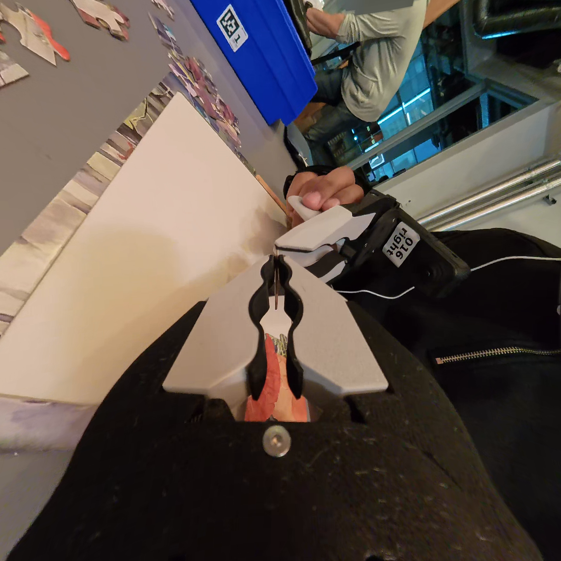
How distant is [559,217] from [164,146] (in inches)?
140.06

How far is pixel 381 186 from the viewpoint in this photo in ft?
10.533

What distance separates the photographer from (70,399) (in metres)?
0.090

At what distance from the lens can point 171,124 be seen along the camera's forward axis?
0.202 metres

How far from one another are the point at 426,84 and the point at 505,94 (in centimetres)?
201.5

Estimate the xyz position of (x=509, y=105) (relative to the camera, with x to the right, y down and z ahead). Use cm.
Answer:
(283.0, -216.6, 290.6)

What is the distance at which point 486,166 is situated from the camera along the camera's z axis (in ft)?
8.499

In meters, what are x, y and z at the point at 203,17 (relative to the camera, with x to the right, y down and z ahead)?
(-0.113, -0.388, 0.347)

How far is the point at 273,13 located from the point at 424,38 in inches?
230.98

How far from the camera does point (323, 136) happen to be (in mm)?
1936

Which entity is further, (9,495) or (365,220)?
(365,220)

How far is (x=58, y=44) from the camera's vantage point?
139 millimetres

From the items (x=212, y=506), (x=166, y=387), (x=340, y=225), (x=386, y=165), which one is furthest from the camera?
(x=386, y=165)

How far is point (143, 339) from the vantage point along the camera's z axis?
0.391 ft

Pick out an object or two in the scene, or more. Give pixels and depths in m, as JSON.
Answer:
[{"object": "blue bin", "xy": [264, 54], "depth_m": 0.368}]

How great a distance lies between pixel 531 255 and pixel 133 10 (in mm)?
496

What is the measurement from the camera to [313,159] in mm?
4763

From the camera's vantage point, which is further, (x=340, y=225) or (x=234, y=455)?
(x=340, y=225)
